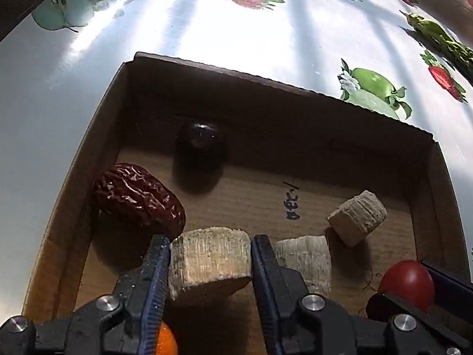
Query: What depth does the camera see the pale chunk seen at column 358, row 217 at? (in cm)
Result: 13.8
